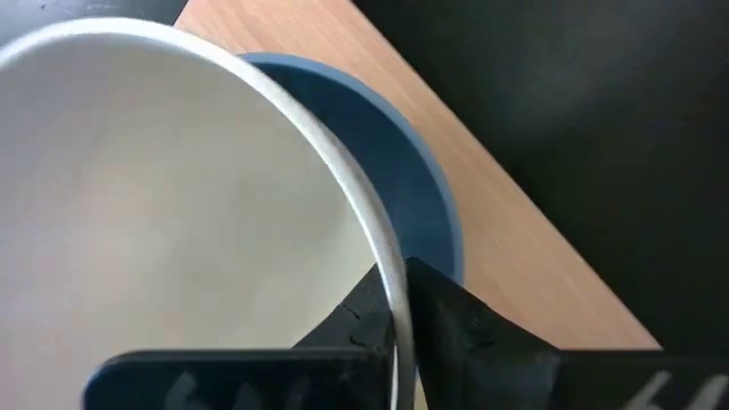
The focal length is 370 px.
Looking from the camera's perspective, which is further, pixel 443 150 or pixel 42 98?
pixel 443 150

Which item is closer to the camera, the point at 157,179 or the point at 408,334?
the point at 408,334

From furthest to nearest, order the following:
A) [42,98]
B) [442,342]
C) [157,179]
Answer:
[157,179] → [42,98] → [442,342]

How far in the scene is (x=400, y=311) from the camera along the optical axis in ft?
0.241

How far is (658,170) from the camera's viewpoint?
0.201 meters

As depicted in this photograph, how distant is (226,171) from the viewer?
0.126 m

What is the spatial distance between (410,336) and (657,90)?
205 mm

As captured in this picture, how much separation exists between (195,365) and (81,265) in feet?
0.431

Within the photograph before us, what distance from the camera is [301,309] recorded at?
0.135 meters

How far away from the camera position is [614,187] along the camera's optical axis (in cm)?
21.0

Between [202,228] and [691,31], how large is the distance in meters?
0.246

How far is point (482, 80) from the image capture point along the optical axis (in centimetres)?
21.3

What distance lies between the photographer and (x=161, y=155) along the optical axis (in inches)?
4.88

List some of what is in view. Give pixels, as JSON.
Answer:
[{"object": "blue-grey bowl", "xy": [427, 205]}]

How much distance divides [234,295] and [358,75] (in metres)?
0.121

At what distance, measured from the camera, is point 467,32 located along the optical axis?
209 millimetres

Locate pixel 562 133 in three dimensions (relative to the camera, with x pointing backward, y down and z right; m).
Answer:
(-0.210, -0.043, 0.111)

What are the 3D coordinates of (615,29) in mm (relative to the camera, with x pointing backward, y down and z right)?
(-189, -93, 129)
